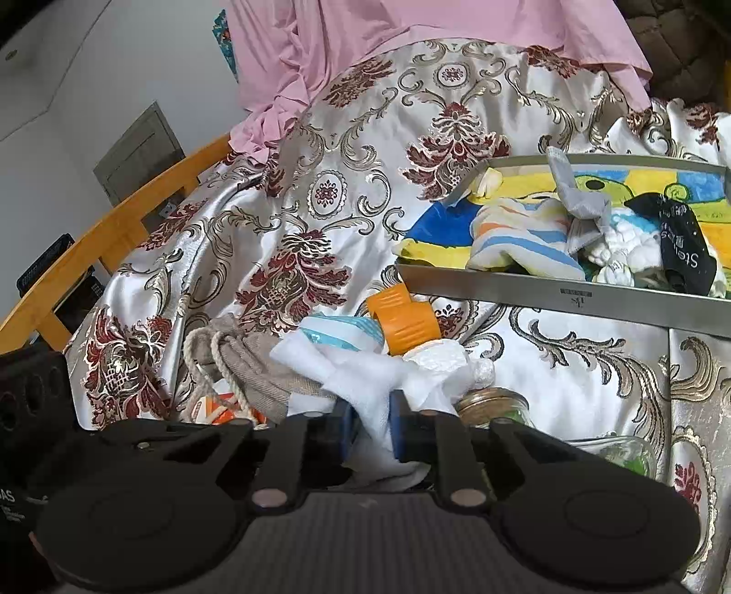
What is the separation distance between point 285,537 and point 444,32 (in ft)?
2.572

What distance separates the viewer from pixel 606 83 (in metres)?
0.338

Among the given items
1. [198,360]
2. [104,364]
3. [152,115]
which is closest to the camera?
[198,360]

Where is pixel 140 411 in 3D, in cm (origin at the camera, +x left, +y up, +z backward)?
(20.5, -8.3, -24.5)

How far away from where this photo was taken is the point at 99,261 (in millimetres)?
484

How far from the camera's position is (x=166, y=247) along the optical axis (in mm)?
417

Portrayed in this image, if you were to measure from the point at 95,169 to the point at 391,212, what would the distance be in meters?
2.199

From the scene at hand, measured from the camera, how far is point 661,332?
0.170m

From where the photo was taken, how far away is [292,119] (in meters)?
0.730

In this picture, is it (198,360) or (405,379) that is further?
(198,360)

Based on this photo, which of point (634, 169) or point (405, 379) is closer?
point (405, 379)

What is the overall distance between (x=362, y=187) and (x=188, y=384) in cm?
35.0

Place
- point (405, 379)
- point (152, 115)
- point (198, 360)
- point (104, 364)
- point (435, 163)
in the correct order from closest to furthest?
1. point (405, 379)
2. point (198, 360)
3. point (104, 364)
4. point (435, 163)
5. point (152, 115)

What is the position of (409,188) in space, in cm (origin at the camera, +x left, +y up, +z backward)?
(-5.7, 18.4, -45.8)

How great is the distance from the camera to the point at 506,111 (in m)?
0.390

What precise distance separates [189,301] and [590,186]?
483 millimetres

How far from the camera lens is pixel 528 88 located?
372mm

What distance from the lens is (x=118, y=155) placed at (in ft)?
4.475

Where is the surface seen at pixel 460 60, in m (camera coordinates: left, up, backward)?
(-0.155, 0.441, -0.442)

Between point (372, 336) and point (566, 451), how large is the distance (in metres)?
0.193

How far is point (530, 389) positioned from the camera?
0.649 ft

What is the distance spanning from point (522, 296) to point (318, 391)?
0.176 m

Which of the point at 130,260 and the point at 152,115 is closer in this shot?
the point at 130,260
